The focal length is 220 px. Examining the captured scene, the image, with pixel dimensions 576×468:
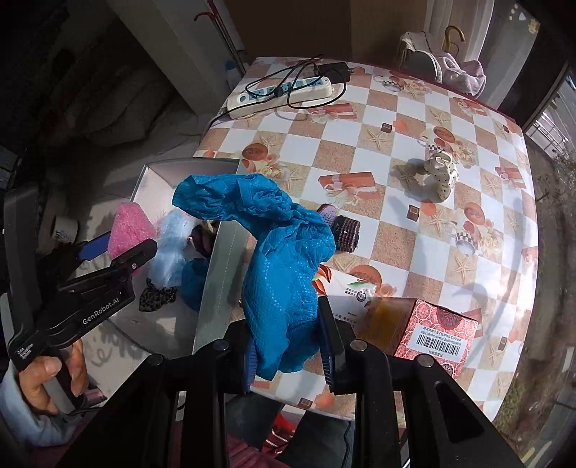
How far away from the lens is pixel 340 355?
0.074 meters

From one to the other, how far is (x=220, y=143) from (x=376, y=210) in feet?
1.096

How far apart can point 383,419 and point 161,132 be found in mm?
1765

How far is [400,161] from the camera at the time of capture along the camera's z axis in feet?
1.113

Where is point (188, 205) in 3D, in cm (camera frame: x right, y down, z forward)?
(-5.5, -2.2, 11.0)

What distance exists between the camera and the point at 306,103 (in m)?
0.401

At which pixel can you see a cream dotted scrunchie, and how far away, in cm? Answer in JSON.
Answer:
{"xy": [439, 172], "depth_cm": 27.7}

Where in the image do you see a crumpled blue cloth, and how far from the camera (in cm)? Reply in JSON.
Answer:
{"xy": [281, 259], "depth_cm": 10.6}

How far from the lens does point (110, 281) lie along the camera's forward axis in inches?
4.91

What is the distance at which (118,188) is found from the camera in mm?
1242

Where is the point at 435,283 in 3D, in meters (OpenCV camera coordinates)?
(0.227, 0.058, 0.290)

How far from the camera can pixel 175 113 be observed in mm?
1265

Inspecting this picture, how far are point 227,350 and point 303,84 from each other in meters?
0.489

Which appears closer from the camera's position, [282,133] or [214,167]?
[214,167]

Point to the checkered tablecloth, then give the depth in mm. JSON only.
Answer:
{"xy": [396, 118], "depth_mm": 357}

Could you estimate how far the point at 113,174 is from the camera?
1301 millimetres

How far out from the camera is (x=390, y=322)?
0.654 feet

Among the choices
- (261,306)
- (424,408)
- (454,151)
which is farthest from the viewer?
(454,151)

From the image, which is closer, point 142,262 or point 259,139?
point 142,262

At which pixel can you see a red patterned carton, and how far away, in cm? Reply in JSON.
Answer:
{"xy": [439, 331], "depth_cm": 14.8}

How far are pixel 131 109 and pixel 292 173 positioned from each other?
4.085 feet
